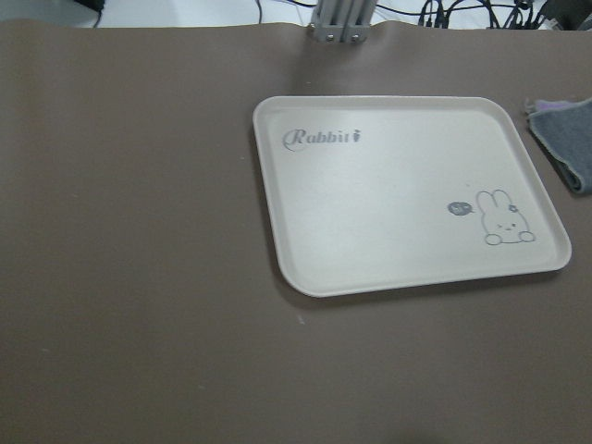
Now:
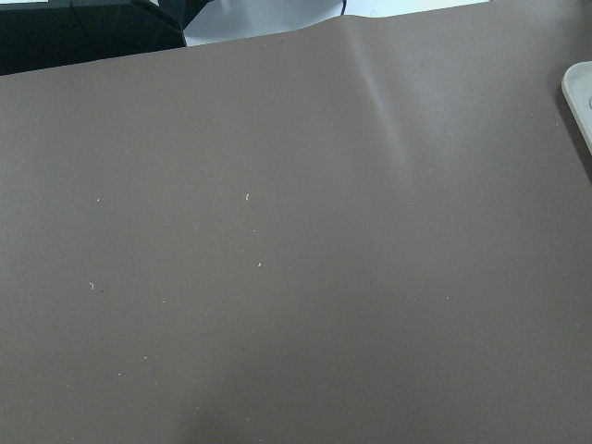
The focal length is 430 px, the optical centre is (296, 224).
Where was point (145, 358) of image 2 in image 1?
out of view
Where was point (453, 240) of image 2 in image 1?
[72, 277]
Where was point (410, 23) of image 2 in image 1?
[112, 39]
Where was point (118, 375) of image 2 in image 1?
out of view
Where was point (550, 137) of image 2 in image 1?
[230, 170]
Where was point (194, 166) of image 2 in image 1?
out of view
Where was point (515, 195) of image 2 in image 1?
[168, 230]
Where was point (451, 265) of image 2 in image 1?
[58, 308]
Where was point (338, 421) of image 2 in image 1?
out of view
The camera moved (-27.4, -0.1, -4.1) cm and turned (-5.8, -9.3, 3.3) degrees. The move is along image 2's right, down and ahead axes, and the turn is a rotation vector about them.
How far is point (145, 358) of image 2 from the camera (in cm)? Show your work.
Match in image 1: out of view, so can't triangulate
Depth by eye ≈ 37.4 cm
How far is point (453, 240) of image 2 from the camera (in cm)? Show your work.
Match in image 1: (72, 277)
Lens distortion: small
With the camera's turn undone = (72, 277) rotated by (5.8, 9.3, -3.3) degrees = (158, 241)
Disparity in x = 158 - 453 = -295 px
Pixels from centre = 158 - 296 = -138 px
Depth = (focal length * move right - pixels from centre * move ahead) / disparity = (430 * (-27.4) - (-138) * (-4.1)) / (-295) = (-11782 - 565.8) / (-295) = -12347.8 / (-295) = 41.9 cm
